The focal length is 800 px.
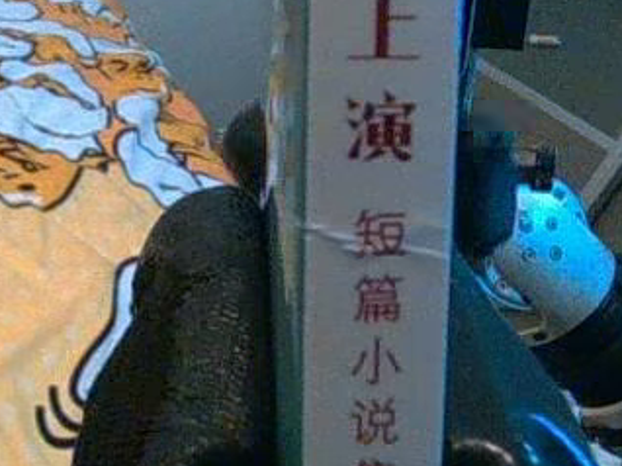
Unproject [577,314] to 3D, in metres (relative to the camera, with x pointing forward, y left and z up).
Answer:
(0.335, -0.106, -0.032)

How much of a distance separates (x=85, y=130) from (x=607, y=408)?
0.607 metres

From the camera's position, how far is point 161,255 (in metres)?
0.078

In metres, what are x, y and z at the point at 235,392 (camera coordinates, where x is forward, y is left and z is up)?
(0.065, 0.006, -0.013)

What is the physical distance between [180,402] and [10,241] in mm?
558

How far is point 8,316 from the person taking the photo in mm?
511

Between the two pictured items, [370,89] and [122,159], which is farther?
[122,159]

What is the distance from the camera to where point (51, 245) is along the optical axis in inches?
23.62

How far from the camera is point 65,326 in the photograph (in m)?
0.531

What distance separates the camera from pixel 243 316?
0.069 m

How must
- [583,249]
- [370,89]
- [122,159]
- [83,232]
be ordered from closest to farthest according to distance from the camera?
1. [370,89]
2. [583,249]
3. [83,232]
4. [122,159]

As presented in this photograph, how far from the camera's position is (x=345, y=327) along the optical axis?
6.0 cm

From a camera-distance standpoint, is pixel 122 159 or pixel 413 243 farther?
pixel 122 159

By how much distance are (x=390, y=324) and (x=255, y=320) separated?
0.014 m

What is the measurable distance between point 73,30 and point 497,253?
0.932 m

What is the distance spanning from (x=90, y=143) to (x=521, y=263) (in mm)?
569

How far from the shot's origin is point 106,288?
0.587 m

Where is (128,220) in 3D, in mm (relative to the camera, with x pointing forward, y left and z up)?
(697, 164, 12)

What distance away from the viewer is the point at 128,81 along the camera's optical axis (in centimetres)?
102.6

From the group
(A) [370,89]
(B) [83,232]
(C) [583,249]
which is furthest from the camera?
(B) [83,232]

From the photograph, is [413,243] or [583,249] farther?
[583,249]

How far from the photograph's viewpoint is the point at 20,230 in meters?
0.596

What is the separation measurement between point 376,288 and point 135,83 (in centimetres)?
102.0
